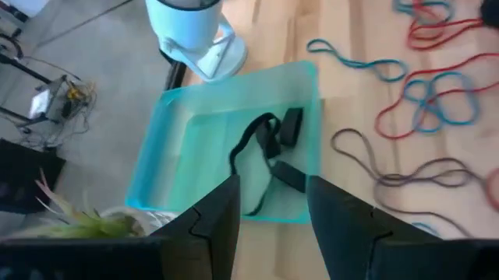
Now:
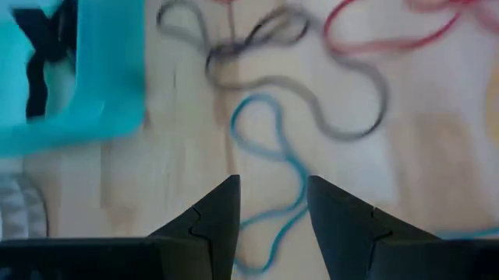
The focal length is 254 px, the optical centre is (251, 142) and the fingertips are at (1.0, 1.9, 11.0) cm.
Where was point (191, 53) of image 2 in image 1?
[361, 174]
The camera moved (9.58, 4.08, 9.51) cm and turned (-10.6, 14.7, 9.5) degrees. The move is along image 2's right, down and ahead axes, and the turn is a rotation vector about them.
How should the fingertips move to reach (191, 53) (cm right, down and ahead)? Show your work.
Same point in image 1: (361, 174)
Lens distortion: small
Corrected for the turn = (361, 174) rotated by (10.6, -14.7, -9.5) degrees = (290, 114)
Parallax in x = 290 − 191 = 99 px
Pixels from centre = 290 − 251 = 39 px
Depth = (focal length × move right − pixels from centre × move ahead) / parallax = (254 × 9.58 − 39 × 9.51) / 99 = (2433.32 − 370.89) / 99 = 2062.43 / 99 = 20.8 cm
Right of the camera = (x − centre x) × depth / focal length = (191 − 251) × 20.8 / 254 = -4.9 cm
Down from the camera = (y − centre y) × depth / focal length = (53 − 142) × 20.8 / 254 = -7.3 cm
From the fingertips = (right, down, depth) − fingertips = (-4.9, -7.3, 20.8) − (1.0, 1.9, 11.0) = (-5.9, -9.2, 9.8) cm
Would the fingertips close on that exact spot? no
